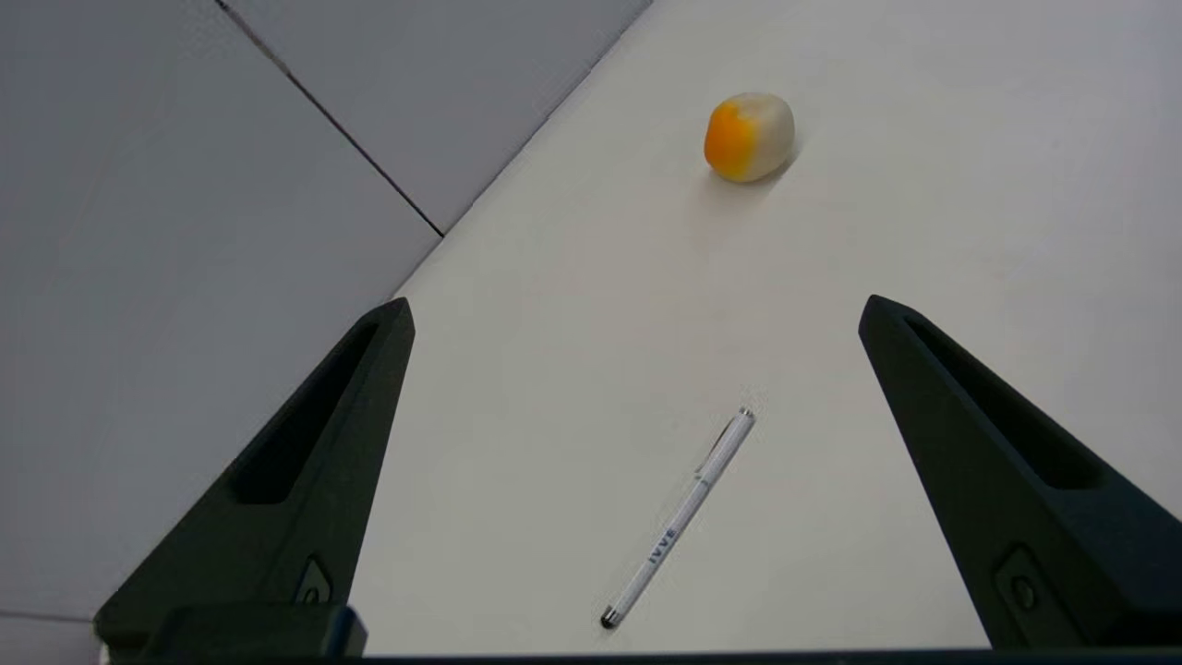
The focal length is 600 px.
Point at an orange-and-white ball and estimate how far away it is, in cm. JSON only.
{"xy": [753, 127], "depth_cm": 39.4}
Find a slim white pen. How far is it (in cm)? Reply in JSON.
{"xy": [741, 423], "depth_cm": 33.9}
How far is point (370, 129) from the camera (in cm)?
45.2
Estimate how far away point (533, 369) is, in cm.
42.3
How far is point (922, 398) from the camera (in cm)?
10.0
